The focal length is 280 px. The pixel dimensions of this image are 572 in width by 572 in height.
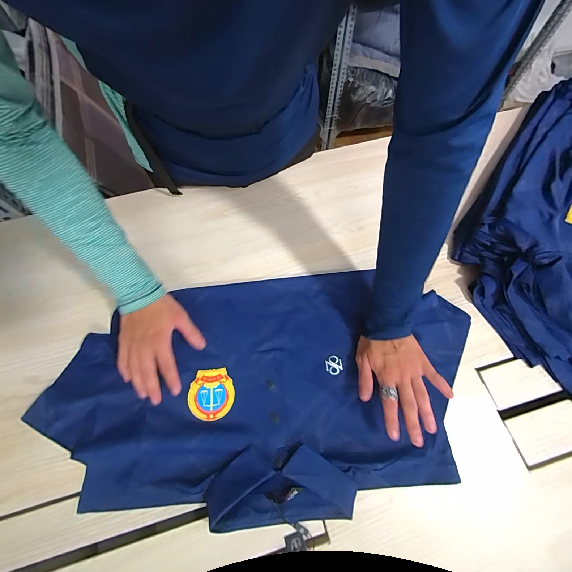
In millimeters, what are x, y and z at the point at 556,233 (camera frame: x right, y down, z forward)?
(446, -87, 454)

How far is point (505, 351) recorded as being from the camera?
1.507 ft

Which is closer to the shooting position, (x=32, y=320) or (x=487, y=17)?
(x=487, y=17)

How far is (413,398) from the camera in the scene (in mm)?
390

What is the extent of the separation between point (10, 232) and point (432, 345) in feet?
2.75

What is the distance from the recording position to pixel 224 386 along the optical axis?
0.44 meters

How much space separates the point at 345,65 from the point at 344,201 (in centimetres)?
102.0

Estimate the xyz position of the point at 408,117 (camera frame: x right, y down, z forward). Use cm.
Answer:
(10.6, -14.5, 23.8)

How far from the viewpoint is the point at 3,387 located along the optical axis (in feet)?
1.48

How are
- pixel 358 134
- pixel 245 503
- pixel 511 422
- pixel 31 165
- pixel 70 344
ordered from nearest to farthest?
pixel 31 165
pixel 245 503
pixel 511 422
pixel 70 344
pixel 358 134

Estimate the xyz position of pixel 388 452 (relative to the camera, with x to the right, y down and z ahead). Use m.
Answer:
(0.145, 0.236, 0.392)

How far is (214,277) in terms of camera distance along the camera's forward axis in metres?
0.52

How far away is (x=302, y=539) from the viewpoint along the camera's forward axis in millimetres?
368

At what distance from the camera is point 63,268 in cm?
51.7

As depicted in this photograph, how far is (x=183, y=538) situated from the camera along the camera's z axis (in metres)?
0.38

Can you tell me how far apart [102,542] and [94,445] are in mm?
121

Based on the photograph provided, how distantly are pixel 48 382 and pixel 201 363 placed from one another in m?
0.25

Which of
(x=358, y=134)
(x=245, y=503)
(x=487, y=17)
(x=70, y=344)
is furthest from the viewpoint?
(x=358, y=134)

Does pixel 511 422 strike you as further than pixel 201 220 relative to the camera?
No

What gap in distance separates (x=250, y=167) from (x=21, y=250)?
488 mm

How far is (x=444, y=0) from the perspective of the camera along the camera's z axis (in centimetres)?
17.1

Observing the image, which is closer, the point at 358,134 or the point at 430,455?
the point at 430,455

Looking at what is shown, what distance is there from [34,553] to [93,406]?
0.19 meters
